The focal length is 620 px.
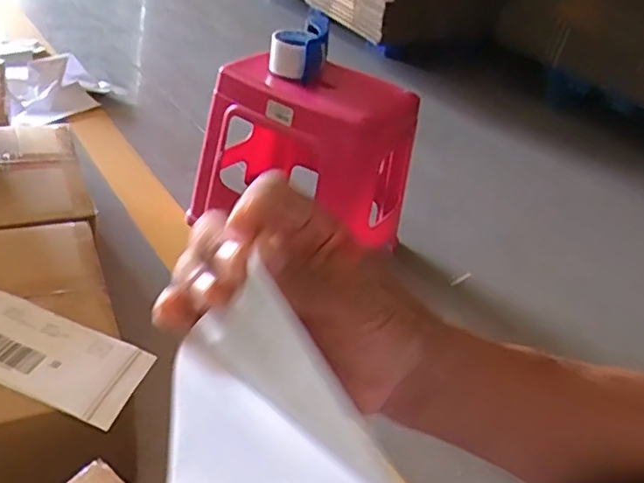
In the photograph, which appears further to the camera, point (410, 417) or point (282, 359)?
point (410, 417)

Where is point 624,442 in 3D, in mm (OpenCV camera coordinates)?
(151, 100, 319)

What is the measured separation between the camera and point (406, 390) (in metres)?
0.289

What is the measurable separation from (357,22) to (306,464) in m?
1.691

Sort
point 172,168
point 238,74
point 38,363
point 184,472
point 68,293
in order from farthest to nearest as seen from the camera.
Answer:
point 172,168
point 238,74
point 68,293
point 38,363
point 184,472

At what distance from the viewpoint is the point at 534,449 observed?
325 mm

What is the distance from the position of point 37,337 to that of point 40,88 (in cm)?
89.5

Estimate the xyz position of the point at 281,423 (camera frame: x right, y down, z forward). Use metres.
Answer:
(-0.015, 0.066, 0.224)

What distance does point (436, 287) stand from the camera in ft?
3.764

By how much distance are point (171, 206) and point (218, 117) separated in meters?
0.249

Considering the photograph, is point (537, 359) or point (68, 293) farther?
point (68, 293)

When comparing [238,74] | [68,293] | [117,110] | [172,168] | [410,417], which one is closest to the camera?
[410,417]

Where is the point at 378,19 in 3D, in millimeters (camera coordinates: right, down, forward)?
(148, -588, 1647)

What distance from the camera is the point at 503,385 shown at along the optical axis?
1.001 ft

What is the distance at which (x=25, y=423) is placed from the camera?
0.569 m

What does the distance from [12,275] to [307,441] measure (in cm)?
61.3

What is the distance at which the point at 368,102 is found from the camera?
1.031m

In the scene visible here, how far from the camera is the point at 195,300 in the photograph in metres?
0.242

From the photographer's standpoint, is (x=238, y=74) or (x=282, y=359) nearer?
(x=282, y=359)

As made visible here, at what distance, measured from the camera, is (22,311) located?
2.116 feet

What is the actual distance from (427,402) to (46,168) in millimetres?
757

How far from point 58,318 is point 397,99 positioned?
23.87 inches

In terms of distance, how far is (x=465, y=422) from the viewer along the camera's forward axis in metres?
0.315
